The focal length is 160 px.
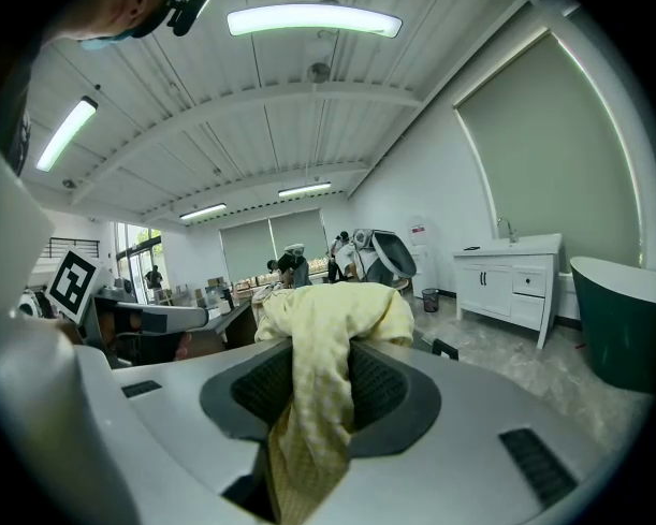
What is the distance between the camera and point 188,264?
158.23 inches

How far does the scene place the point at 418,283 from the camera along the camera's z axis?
2378 mm

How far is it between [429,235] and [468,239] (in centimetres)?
65.7

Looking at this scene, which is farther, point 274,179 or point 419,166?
point 274,179

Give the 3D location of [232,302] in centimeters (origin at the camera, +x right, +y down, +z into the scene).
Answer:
(-77.6, 32.7, 118.5)

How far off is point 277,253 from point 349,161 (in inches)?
118.10

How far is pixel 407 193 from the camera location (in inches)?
100.55

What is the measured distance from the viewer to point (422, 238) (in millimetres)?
2256

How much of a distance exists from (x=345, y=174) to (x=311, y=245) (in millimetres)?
2085

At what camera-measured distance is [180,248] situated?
3.933 meters

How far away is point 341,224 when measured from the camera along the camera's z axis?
4.703 meters

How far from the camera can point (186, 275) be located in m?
4.020

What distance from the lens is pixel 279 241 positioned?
14.514ft

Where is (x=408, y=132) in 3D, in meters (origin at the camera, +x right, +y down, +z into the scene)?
(1.319, -2.096, 2.051)

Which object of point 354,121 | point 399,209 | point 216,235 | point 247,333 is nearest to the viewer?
point 247,333

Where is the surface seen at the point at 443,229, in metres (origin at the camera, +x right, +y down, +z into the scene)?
(1.668, -0.472, 2.031)

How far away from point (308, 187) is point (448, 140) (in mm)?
2627

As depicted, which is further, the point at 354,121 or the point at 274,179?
the point at 274,179

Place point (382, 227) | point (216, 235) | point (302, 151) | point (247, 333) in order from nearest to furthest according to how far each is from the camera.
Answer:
point (247, 333) < point (302, 151) < point (382, 227) < point (216, 235)

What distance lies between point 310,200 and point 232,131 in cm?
302.8

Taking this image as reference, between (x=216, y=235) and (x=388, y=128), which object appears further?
(x=216, y=235)

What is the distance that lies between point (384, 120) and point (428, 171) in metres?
1.041

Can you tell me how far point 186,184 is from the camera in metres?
2.218
